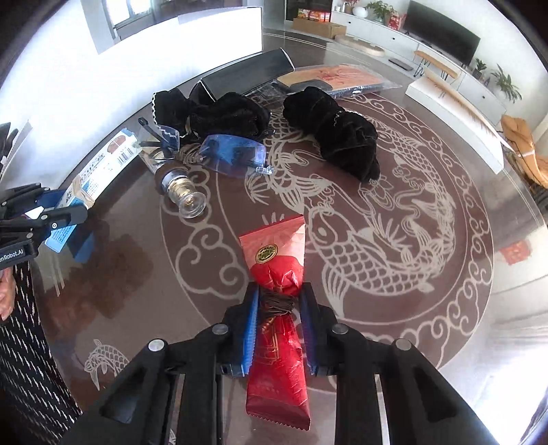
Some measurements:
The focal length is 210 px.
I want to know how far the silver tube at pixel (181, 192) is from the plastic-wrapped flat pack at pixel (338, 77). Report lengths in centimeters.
25.4

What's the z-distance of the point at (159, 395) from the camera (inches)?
1.7

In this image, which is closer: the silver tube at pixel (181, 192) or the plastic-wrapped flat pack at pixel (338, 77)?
silver tube

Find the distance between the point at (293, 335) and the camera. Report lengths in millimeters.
100

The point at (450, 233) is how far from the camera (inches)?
5.8

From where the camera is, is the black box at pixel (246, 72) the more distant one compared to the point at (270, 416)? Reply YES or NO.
YES.

